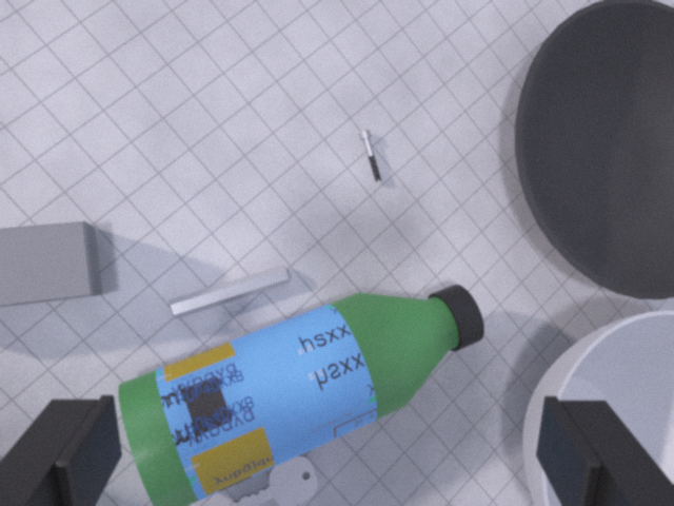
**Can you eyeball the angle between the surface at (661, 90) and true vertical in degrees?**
50°

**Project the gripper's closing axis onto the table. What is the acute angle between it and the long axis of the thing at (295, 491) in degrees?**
19°

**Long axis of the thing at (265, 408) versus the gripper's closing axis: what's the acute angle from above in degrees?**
20°

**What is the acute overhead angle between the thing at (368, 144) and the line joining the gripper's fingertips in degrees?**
72°

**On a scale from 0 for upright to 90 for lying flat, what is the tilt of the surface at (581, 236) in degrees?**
58°

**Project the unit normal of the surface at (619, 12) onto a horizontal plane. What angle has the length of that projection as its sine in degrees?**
62°

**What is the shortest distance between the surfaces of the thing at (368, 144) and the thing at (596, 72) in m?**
0.07 m

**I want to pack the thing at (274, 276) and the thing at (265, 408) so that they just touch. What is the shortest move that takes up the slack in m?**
0.02 m

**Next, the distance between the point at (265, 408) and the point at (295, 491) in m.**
0.08 m

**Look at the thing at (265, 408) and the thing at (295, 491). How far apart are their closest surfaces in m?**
0.02 m

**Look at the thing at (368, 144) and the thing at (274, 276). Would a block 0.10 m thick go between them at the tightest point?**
nope

